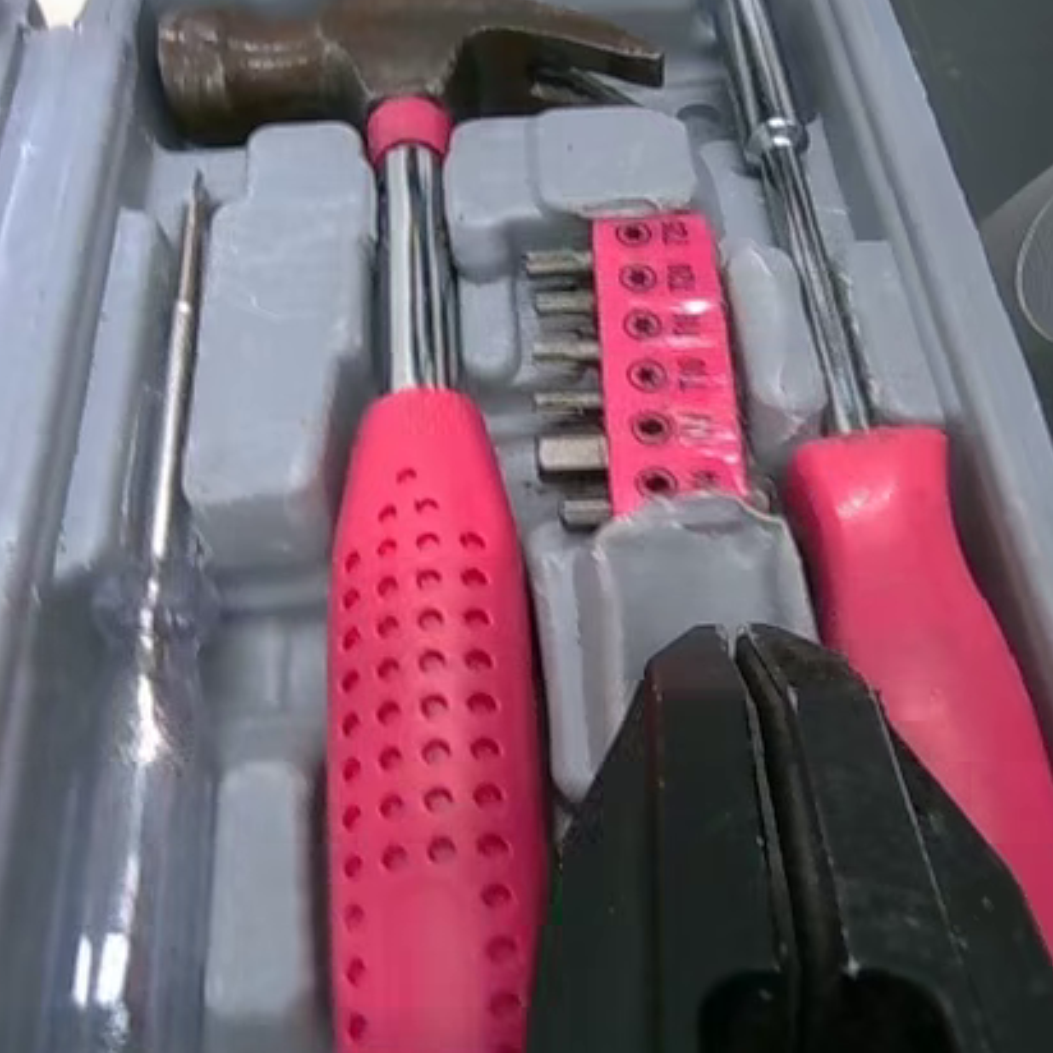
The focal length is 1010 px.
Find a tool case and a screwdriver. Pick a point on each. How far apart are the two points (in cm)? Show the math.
Tool case: at (6, 277), depth ~ 12.1 cm
Screwdriver: at (908, 619), depth ~ 10.6 cm
Gap across the image ~ 11.3 cm
Depth gap = 12.1 - 10.6 = 1.5 cm
Total distance = sqrt(gap across the image**2 + depth gap**2) = sqrt(11.3**2 + 1.5**2) = 11.4 cm
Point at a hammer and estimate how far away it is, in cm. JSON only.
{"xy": [435, 801], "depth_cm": 9.5}
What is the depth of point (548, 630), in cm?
10.8
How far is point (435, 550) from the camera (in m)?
0.11
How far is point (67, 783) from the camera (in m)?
0.10
